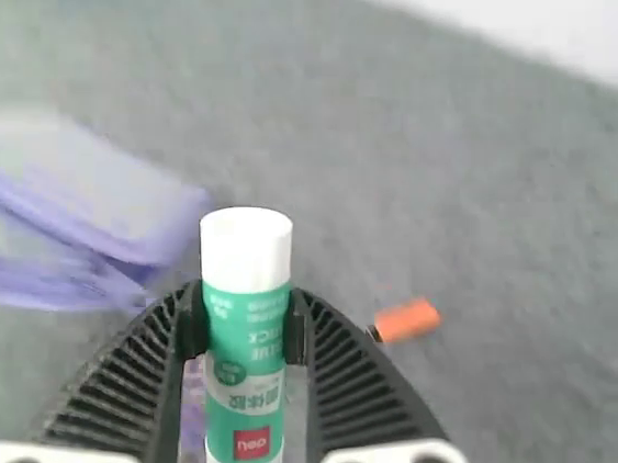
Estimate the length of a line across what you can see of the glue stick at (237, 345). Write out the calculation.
Real span ≈ 1.8 cm
Edges: (210, 345), (282, 345)
Span in the image = 282 − 210 = 72 px
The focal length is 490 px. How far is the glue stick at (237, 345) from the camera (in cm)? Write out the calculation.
Distance from the camera = focal length × real span / span in the image = 490 × 1.8 / 72 = 12.2 cm
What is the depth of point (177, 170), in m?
0.38
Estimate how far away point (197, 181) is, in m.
0.38
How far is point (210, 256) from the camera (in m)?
0.12
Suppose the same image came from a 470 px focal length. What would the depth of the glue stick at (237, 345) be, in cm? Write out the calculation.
Distance from the camera = focal length × real span / span in the image = 470 × 1.8 / 72 = 11.8 cm
